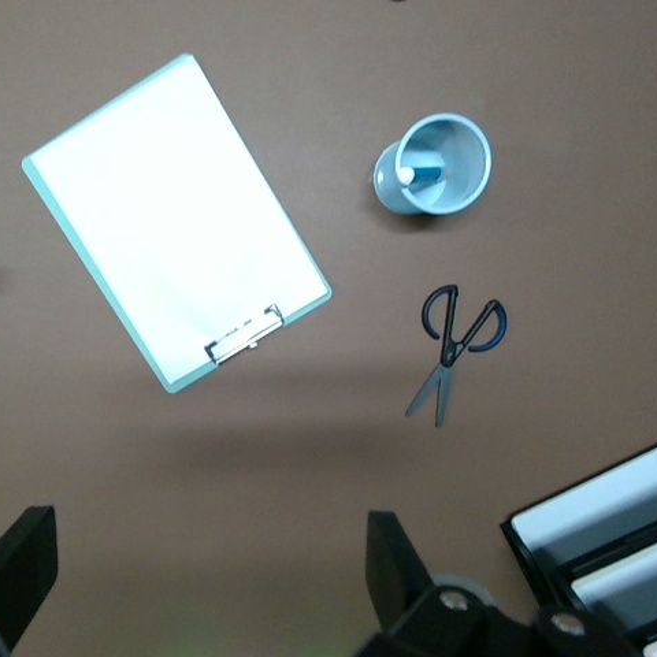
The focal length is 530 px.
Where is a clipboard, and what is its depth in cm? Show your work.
Position in the image: (155, 188)
Opposite edges: (104, 106), (257, 343)
Size in the image = √((257 - 104)² + (343 - 106)²) = 282 px
Physical size ≈ 31.0 cm
Distance = focal length × physical size / size in the image = 530 × 31.0 / 282 = 58.3 cm
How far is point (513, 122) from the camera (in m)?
0.57
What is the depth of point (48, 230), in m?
0.59
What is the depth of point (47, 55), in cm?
56.9
